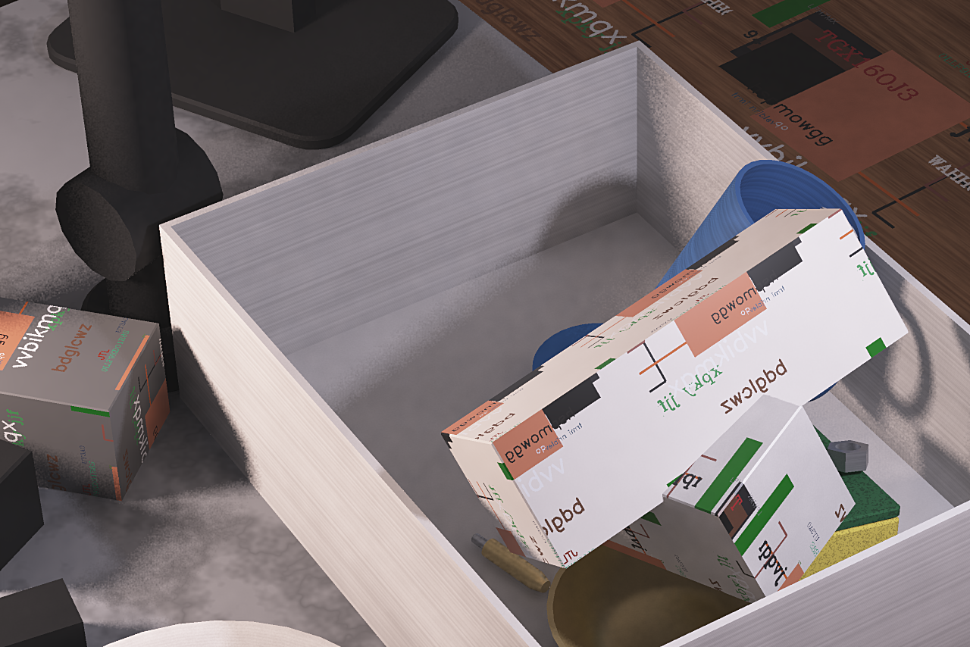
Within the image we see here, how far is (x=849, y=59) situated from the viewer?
3.17 m

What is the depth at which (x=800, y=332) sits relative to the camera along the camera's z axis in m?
1.48

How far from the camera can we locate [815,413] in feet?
5.58

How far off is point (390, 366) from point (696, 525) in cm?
32.3

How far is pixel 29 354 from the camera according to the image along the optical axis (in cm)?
166.2

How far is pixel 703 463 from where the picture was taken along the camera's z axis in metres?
1.46

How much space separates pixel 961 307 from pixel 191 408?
50.81 inches

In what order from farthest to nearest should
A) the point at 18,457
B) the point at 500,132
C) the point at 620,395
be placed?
1. the point at 500,132
2. the point at 18,457
3. the point at 620,395

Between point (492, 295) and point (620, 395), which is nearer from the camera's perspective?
point (620, 395)

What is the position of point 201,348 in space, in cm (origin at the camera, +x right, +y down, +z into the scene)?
(-14.9, 1.3, 166.5)

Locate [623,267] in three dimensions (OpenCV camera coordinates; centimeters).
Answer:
(7.9, -3.2, 180.0)

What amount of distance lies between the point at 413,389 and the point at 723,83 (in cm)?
146.9

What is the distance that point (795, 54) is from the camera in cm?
317.5

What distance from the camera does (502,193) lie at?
177.0 cm

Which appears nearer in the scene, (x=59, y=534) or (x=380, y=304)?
(x=59, y=534)

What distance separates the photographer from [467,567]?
145.1cm

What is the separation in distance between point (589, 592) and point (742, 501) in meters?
0.16
